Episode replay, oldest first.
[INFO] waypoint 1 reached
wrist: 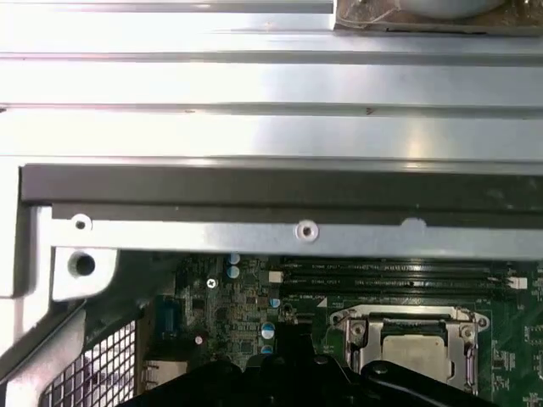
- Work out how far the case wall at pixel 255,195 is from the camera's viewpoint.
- 0.073m
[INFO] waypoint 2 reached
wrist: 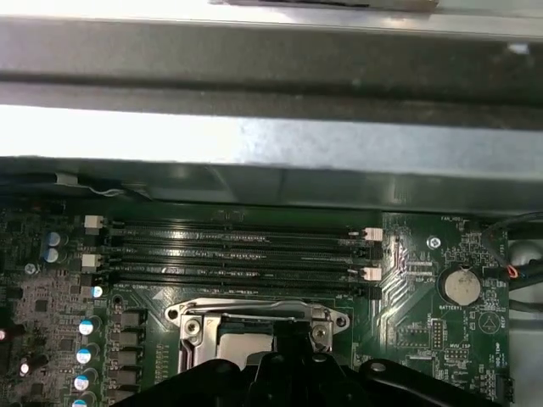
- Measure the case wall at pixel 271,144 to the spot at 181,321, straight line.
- 0.163m
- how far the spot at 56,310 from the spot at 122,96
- 0.189m
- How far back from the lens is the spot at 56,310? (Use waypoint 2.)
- 0.188m
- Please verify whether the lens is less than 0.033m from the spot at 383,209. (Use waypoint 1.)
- No
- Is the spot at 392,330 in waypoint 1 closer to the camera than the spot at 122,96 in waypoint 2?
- No
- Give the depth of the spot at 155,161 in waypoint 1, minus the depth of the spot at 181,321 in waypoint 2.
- 0.065m
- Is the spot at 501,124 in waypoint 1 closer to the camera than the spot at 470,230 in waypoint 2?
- No
